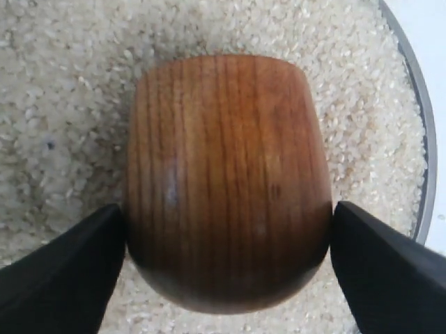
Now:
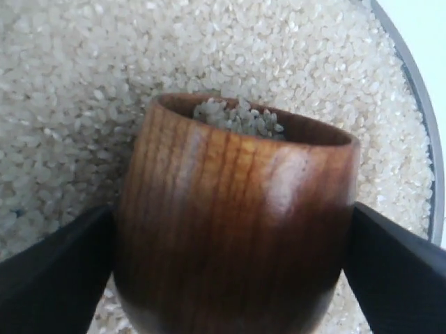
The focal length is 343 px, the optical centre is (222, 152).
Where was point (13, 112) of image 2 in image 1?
[55, 57]
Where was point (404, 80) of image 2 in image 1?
[405, 74]
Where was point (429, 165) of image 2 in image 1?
[423, 155]
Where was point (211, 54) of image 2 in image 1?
[230, 32]
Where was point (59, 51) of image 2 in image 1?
[98, 11]
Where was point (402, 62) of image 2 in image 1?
[404, 57]
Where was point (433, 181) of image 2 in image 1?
[426, 170]
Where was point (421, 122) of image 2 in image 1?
[419, 114]
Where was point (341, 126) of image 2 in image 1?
[341, 107]
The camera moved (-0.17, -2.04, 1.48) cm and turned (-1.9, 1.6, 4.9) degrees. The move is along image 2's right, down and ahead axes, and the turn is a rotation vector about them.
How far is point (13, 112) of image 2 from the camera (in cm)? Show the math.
Match in image 1: (55, 57)
Lens distortion: small
With the camera's turn undone = (55, 57) rotated by (1.9, -1.6, -4.9) degrees = (33, 59)
Disparity in y = 59 − 112 = -53 px
Pixels from centre = 59 − 152 = -93 px
Depth = (focal length × move down − pixels from centre × move ahead) ÷ disparity = (343 × (-2.04) − (-93) × 1.48) ÷ (-53) = (-699.72 − (-137.64)) ÷ (-53) = -562.08 ÷ (-53) = 10.6 cm
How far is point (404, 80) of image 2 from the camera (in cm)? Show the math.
Match in image 1: (405, 74)
Lens distortion: small
With the camera's turn undone = (405, 74) rotated by (1.9, -1.6, -4.9) degrees = (387, 48)
Disparity in y = 48 − 80 = -32 px
Pixels from centre = 48 − 152 = -104 px
Depth = (focal length × move down − pixels from centre × move ahead) ÷ disparity = (343 × (-2.04) − (-104) × 1.48) ÷ (-32) = (-699.72 − (-153.92)) ÷ (-32) = -545.8 ÷ (-32) = 17.1 cm
